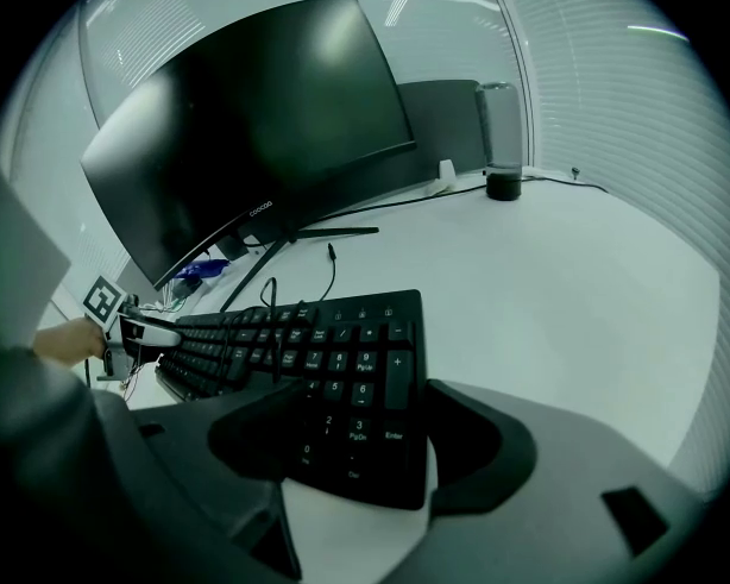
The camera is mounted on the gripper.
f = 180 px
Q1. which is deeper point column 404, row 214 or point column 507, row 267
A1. Point column 404, row 214

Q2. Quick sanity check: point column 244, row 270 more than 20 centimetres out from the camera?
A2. Yes

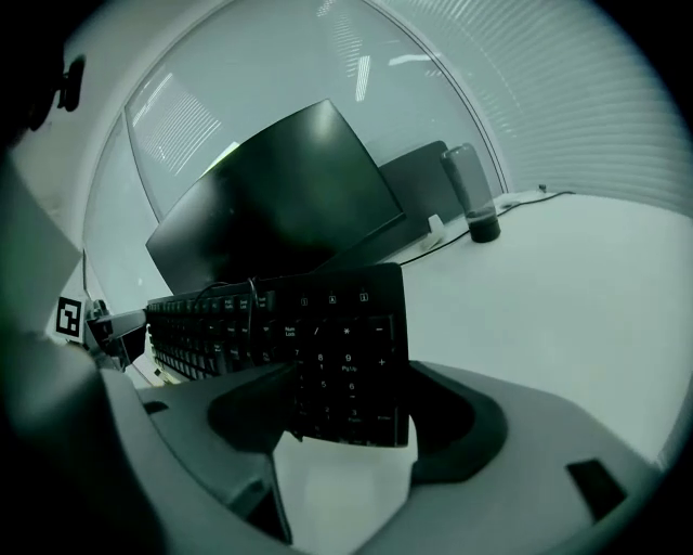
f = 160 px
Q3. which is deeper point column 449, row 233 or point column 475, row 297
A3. Point column 449, row 233

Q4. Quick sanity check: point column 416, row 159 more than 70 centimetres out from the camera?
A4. No

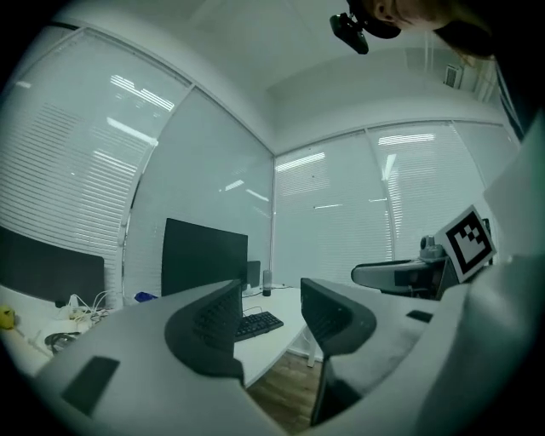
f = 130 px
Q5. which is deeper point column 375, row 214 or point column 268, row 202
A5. Point column 268, row 202

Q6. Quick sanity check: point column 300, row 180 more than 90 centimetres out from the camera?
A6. Yes

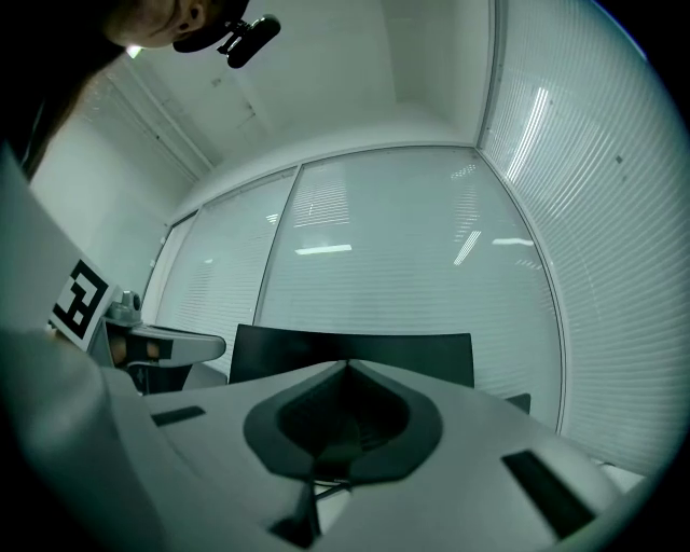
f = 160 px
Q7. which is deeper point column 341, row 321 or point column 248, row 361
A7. Point column 341, row 321

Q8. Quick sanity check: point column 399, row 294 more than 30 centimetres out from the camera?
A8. Yes

